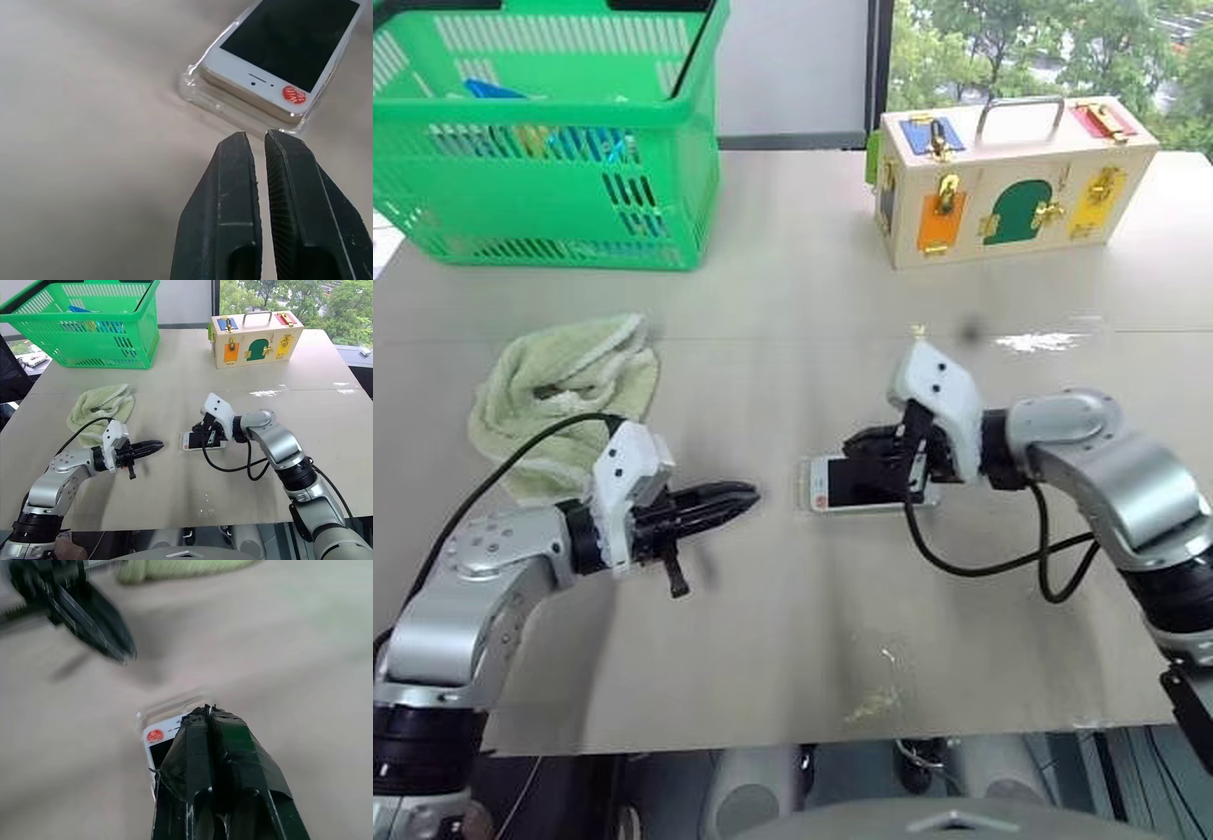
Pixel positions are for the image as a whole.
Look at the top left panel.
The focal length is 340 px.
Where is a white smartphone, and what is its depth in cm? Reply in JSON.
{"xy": [289, 39], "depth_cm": 17.7}
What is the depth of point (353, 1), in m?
0.212
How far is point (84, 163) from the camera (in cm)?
11.4
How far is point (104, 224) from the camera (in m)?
0.100
